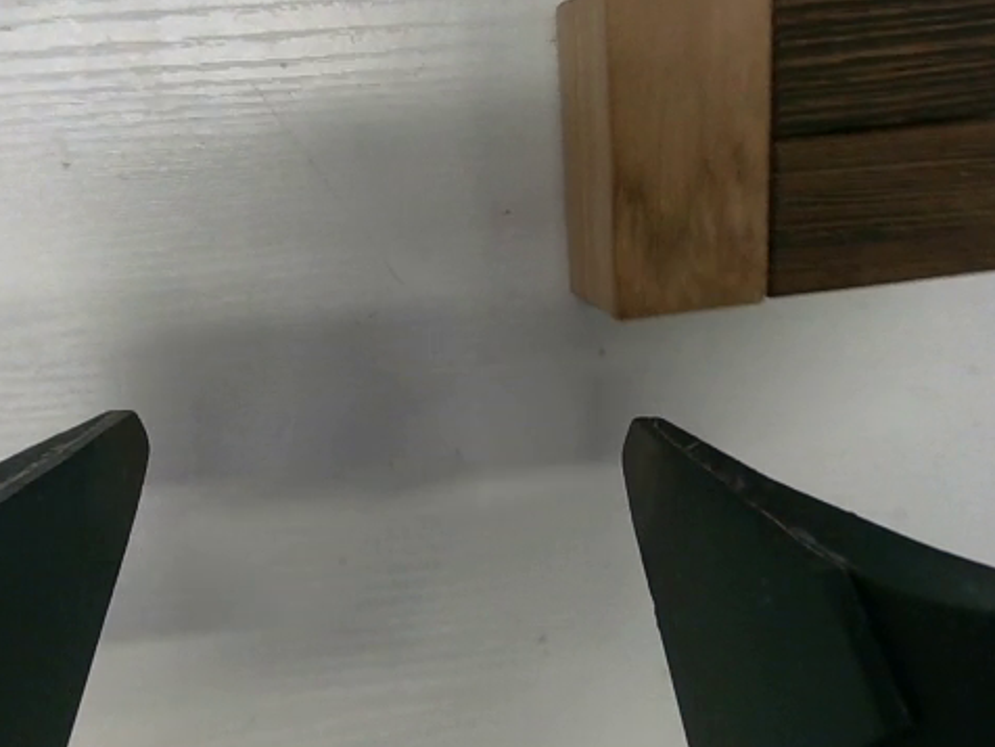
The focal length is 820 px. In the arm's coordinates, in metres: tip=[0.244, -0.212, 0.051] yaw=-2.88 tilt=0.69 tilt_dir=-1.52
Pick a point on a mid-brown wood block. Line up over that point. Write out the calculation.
Mid-brown wood block: pixel (665, 55)
Spot straight below the gripper: (366, 391)
Error right in the image ≈ 0.047 m
Error up in the image ≈ 0.066 m
Image right, in the arm's axes = (cos(yaw), sin(yaw)) = (cos(-2.88), sin(-2.88)) = (-0.966, -0.259)
Image up, in the arm's axes = (-sin(yaw), cos(yaw)) = (0.259, -0.966)
Move = error right × image right + error up × image up = 0.047 × (-0.966, -0.259) + 0.066 × (0.259, -0.966) = (-0.028, -0.076) m
New position = tip + move = (0.244, -0.212) + (-0.028, -0.076) = (0.216, -0.288) m
Distance to move = √((-0.028)² + (-0.076)²) = 0.081 m
Lined up already (within 0.02 m)? 0.081 ≥ 0.02, so no
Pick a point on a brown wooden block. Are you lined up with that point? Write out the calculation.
Brown wooden block: pixel (935, 199)
Spot straight below the gripper: (366, 391)
Error right in the image ≈ 0.102 m
Error up in the image ≈ 0.042 m
Image right, in the arm's axes = (cos(yaw), sin(yaw)) = (cos(-2.88), sin(-2.88)) = (-0.966, -0.259)
Image up, in the arm's axes = (-sin(yaw), cos(yaw)) = (0.259, -0.966)
Move = error right × image right + error up × image up = 0.102 × (-0.966, -0.259) + 0.042 × (0.259, -0.966) = (-0.088, -0.067) m
New position = tip + move = (0.244, -0.212) + (-0.088, -0.067) = (0.156, -0.279) m
Distance to move = √((-0.088)² + (-0.067)²) = 0.111 m
Lined up (within 0.02 m)? 0.111 ≥ 0.02, so no
